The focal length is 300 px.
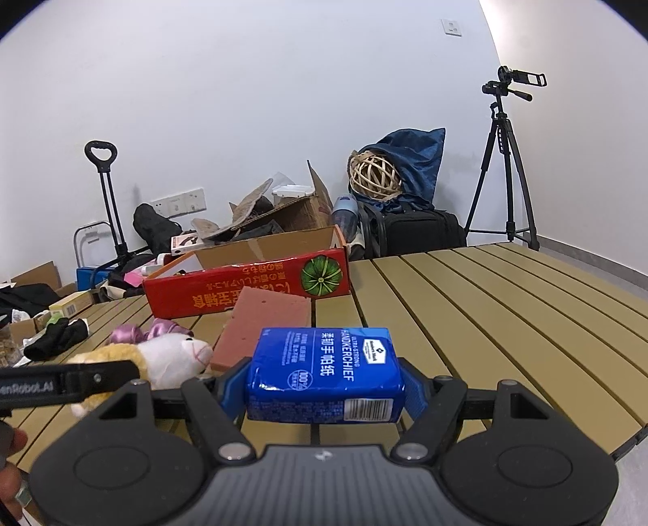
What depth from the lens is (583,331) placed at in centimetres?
23.6

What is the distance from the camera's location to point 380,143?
99.3 centimetres

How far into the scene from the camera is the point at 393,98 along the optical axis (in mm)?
1020

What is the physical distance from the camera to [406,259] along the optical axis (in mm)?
586

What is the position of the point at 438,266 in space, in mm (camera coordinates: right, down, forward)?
(201, -45, 511)

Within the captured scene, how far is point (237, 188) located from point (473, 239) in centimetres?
100.3

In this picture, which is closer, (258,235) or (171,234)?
(258,235)

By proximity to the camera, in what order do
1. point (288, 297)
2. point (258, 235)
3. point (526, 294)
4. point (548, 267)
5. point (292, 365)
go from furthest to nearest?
point (258, 235) → point (548, 267) → point (526, 294) → point (288, 297) → point (292, 365)

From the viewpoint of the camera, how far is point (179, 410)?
3.28 inches

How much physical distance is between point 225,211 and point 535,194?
1.70 metres

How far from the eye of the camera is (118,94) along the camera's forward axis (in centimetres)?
91.7

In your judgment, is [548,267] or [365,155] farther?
[365,155]

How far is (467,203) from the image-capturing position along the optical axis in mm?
1177

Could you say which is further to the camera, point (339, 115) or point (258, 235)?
point (339, 115)

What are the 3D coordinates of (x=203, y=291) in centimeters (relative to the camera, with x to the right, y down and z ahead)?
(-18.6, -0.1, 43.4)

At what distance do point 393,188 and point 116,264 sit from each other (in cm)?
103.7

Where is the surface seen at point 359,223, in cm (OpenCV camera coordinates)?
(8.9, -17.9, 77.7)

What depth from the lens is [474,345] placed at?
0.874 feet

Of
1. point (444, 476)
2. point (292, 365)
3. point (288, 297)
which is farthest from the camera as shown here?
point (288, 297)

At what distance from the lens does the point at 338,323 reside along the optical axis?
1.188ft

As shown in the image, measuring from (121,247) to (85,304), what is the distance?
36.7cm

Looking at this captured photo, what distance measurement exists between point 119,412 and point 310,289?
1.224 ft

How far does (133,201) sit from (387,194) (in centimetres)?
107.6
